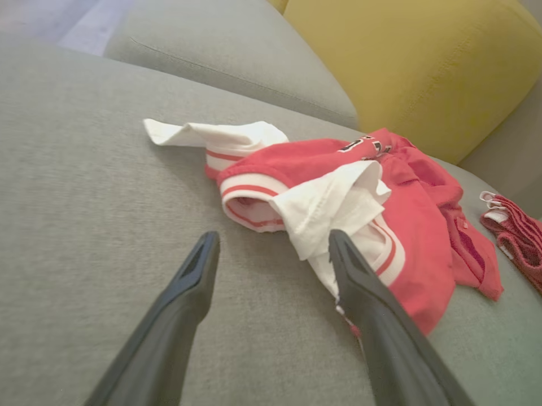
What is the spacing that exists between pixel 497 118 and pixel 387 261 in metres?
0.757

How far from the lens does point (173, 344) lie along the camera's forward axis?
2.49 inches

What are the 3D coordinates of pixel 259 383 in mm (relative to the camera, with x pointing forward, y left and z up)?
(133, 6, -91)

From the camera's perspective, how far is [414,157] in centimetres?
33.0

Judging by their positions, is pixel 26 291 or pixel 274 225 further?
pixel 274 225

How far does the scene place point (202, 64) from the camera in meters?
0.511

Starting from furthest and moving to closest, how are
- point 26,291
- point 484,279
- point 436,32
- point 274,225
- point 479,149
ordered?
point 479,149 > point 436,32 > point 484,279 > point 274,225 > point 26,291

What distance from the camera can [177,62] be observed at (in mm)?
493

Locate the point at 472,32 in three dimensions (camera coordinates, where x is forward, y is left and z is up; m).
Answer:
(0.542, -0.401, 0.341)

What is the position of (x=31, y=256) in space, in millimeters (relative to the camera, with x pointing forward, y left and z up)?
(129, 116, -26)

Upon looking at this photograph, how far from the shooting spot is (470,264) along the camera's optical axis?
256mm

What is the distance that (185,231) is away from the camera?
173 millimetres

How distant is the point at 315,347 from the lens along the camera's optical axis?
0.515ft

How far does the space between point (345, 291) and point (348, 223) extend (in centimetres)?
8.5

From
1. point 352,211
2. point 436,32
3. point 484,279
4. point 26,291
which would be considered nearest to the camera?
point 26,291

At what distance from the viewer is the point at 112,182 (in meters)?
0.177

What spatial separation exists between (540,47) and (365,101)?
38.3 cm

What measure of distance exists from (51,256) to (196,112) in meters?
0.192

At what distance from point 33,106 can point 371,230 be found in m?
0.255

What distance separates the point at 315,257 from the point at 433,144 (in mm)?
693

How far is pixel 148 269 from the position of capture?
0.485 feet

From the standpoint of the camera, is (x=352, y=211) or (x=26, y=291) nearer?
(x=26, y=291)
